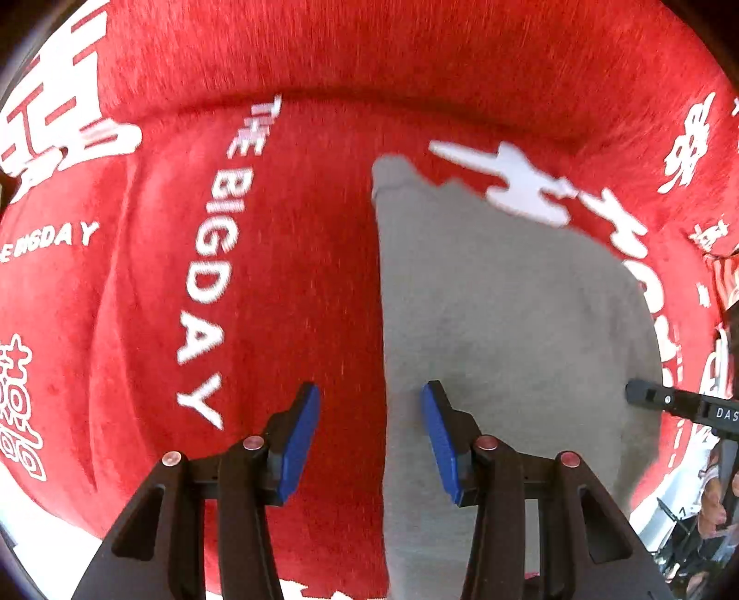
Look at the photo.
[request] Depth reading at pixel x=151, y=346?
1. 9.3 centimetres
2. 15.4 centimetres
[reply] 2. 15.4 centimetres
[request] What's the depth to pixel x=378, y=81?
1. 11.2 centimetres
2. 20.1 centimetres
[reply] 2. 20.1 centimetres
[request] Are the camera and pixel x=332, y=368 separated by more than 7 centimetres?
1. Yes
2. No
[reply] 1. Yes
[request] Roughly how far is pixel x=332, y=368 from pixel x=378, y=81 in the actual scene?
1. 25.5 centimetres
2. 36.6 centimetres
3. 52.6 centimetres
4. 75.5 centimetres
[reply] 1. 25.5 centimetres
